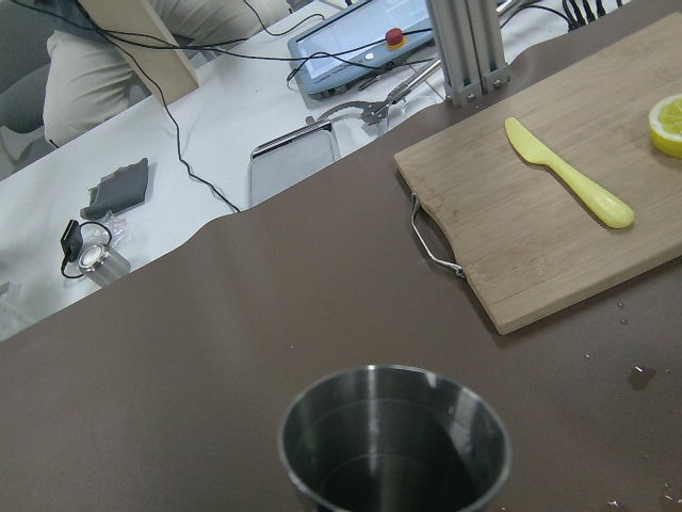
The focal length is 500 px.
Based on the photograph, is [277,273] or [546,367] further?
[277,273]

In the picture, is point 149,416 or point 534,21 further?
point 534,21

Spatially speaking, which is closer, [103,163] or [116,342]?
[116,342]

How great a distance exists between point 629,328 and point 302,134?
0.55 meters

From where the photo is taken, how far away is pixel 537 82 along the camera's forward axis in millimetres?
540

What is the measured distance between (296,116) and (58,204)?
0.53 m

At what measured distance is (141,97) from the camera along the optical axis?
1.32 metres

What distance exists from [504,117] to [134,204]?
2.181 ft

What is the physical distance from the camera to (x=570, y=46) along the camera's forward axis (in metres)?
0.56

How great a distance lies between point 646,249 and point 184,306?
17.29 inches

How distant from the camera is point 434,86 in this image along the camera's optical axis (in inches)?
30.35

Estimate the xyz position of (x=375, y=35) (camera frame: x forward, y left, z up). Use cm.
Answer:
(87.4, -6.0, 39.3)

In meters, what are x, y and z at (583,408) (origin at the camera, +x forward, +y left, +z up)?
(0.340, -0.166, -0.103)

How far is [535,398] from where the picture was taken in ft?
1.17

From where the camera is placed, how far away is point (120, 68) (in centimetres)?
128.5

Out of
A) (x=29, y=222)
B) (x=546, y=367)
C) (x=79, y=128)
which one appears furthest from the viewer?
(x=79, y=128)

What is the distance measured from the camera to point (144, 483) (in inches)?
16.91

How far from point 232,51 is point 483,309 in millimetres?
953

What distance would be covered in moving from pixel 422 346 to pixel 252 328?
0.17m

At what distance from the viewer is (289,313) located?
0.48m

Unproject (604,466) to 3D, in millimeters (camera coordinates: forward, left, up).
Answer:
(316, -168, -133)

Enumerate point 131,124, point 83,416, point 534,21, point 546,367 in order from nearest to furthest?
1. point 546,367
2. point 83,416
3. point 534,21
4. point 131,124

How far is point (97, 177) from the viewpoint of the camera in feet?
3.31
